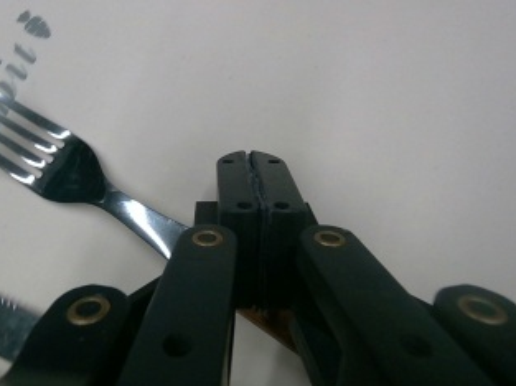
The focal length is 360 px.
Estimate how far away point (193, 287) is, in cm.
6.3
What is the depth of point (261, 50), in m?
0.128
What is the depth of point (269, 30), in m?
0.130
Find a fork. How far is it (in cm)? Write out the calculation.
Location: (43, 155)
Endpoints: (36, 193), (77, 135)
Size in pixels = √((77 - 36)² + (193 - 135)²) = 71 px
Physical size ≈ 2.5 cm
Depth = focal length × physical size / size in pixels = 360 × 2.5 / 71 = 12.7 cm
